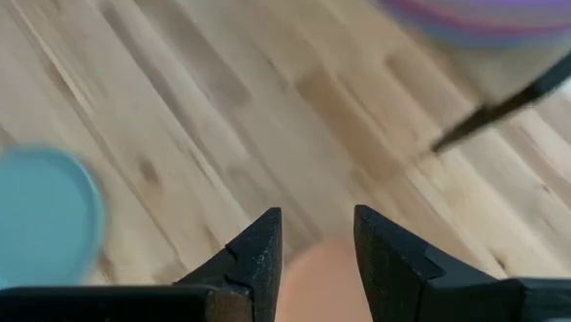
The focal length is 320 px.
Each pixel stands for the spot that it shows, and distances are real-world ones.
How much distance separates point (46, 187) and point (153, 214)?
148 millimetres

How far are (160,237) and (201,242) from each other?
0.050 m

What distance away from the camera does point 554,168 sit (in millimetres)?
318

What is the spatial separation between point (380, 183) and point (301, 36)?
0.637 ft

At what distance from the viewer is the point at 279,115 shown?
0.366 metres

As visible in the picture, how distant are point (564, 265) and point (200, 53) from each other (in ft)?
1.502

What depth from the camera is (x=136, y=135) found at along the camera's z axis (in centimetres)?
38.7

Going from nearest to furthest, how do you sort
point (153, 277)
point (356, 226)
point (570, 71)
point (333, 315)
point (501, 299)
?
point (501, 299) → point (356, 226) → point (570, 71) → point (333, 315) → point (153, 277)

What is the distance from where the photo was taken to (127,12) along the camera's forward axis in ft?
1.351

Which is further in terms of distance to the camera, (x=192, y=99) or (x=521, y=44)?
(x=192, y=99)

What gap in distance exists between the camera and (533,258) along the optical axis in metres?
0.311

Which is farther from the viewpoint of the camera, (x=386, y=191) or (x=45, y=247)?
(x=45, y=247)

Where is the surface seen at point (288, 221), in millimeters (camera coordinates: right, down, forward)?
(4, 67, 349)

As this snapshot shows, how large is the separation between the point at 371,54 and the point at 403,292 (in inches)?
13.24

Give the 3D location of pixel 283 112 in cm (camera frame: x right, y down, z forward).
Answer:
(-0.3, -5.6, 36.6)

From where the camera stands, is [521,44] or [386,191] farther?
[386,191]

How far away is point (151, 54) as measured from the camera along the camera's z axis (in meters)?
0.399

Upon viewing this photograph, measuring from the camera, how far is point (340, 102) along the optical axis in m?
0.358

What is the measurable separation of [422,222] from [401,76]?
0.162m

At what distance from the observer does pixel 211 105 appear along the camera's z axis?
37.9 centimetres

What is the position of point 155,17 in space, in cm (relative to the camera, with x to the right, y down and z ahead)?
(-16.6, -18.4, 40.5)

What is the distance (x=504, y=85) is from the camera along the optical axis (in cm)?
19.4

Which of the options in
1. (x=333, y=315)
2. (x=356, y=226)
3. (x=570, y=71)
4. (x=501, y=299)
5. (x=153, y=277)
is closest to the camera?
(x=501, y=299)
